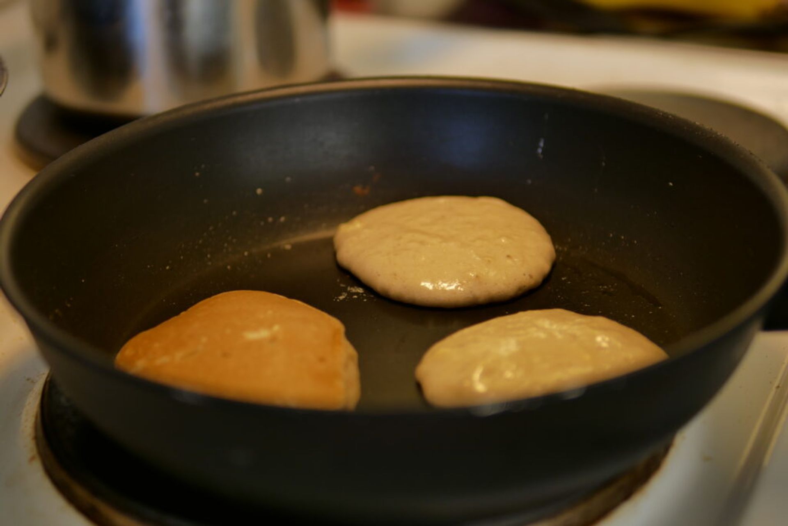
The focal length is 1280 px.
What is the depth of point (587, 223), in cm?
53.2
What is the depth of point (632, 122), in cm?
50.7
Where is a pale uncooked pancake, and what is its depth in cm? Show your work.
Position in the image: (530, 358)
Opposite edges: (416, 372), (657, 346)
Size in the image = √((657 − 416)² + (372 − 346)²) = 242 px
True size ≈ 8.5 cm
Depth = focal length × true size ÷ size in the image = 1280 × 8.5 ÷ 242 = 45.0 cm
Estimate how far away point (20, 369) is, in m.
0.465
